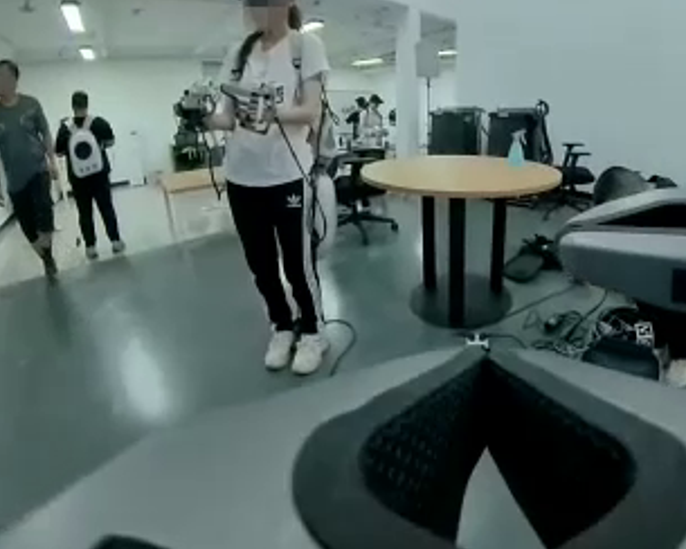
Say the depth of pixel (576, 259). Give it in m. Tell me briefly.
It's 0.13 m away.
Give me the range from the camera to pixel (304, 57). Give it in m. Tell me briefly.
Roughly 1.22 m.
For this image, determine the depth of pixel (543, 246). Give it in m. Tell me briefly.
I'd say 2.23 m.
Checking: how far is pixel (572, 205) from my camera right now (m)? Tell me briefly.
3.15 m.
Depth estimate for pixel (239, 293), please. Give it in m. Tell me briefly.
I'd say 2.26 m.
How much distance lies between pixel (576, 259) and pixel (239, 293), point to point (m)? Tell me briefly.
Around 2.25 m.
Find the distance between pixel (450, 111) and the camera. Give it in m. Tell me briefly.
3.75 m.
